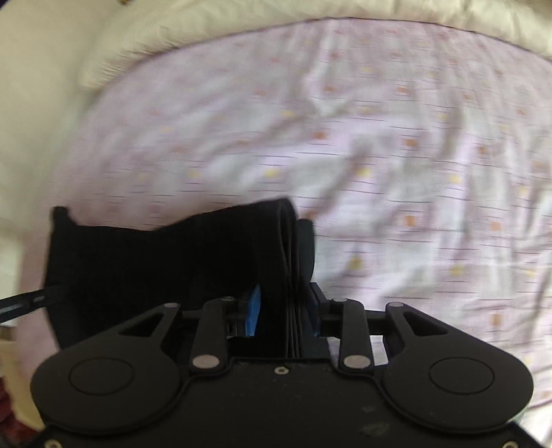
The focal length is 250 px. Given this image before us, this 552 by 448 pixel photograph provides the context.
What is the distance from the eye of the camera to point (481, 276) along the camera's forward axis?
0.174 m

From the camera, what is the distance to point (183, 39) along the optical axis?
1.309 feet

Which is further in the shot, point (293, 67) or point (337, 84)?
point (293, 67)

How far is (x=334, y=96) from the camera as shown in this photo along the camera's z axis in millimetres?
273

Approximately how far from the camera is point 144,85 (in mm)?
413

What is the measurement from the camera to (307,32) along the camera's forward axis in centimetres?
34.3

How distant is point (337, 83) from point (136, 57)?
498 millimetres

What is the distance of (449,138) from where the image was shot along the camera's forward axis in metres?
0.223

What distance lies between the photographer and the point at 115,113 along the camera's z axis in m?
0.405

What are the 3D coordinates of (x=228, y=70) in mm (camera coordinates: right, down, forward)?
(-89, -245, 347)

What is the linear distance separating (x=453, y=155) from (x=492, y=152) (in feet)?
0.187

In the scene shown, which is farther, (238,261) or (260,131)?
(260,131)

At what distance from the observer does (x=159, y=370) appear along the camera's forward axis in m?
0.049

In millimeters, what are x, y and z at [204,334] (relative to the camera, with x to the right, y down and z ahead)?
(-24, 32, 69)

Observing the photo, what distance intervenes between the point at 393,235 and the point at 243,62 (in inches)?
13.32

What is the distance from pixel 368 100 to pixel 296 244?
0.688ft

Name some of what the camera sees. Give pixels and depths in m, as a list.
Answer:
- pink sheet (396,172): 0.224 m
- pants (165,261): 0.175 m

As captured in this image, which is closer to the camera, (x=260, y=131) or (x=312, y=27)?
(x=260, y=131)
